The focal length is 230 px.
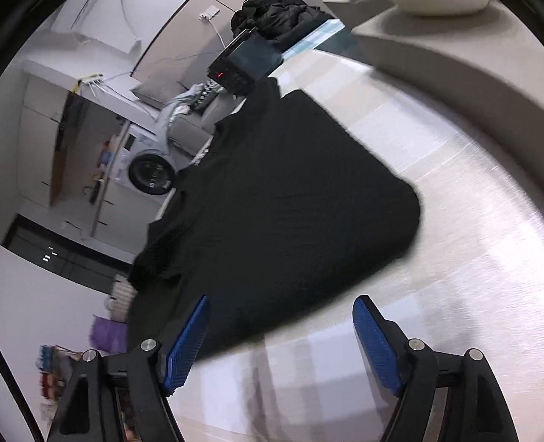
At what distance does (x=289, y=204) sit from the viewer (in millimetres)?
193

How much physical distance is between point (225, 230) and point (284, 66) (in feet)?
1.30

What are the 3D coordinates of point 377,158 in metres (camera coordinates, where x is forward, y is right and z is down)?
(0.151, 0.077, -0.048)

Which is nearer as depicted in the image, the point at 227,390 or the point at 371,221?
the point at 371,221

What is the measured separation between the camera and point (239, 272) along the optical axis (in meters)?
0.20

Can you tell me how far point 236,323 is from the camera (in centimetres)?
18.2

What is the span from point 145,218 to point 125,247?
80.5 cm

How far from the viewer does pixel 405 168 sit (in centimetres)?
13.2

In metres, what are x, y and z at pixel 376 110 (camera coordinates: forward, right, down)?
(0.171, 0.092, -0.102)

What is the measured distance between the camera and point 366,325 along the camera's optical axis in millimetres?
88

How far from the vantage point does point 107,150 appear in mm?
1879

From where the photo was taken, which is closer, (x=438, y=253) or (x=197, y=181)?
(x=438, y=253)

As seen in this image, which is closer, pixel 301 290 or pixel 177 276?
pixel 301 290

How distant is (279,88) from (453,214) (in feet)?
1.17

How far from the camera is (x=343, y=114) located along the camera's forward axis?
0.20 metres

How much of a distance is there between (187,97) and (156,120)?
0.42 meters

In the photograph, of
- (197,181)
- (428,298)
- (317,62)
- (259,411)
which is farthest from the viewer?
(197,181)

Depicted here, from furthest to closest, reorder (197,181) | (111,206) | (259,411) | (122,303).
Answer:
(111,206) → (122,303) → (197,181) → (259,411)

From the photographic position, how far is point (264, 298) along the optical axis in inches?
6.65

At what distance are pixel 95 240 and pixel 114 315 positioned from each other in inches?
75.48

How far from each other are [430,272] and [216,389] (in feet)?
0.70

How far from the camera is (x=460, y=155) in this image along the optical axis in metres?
0.10

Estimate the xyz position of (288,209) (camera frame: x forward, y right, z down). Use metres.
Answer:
(0.191, 0.014, -0.010)
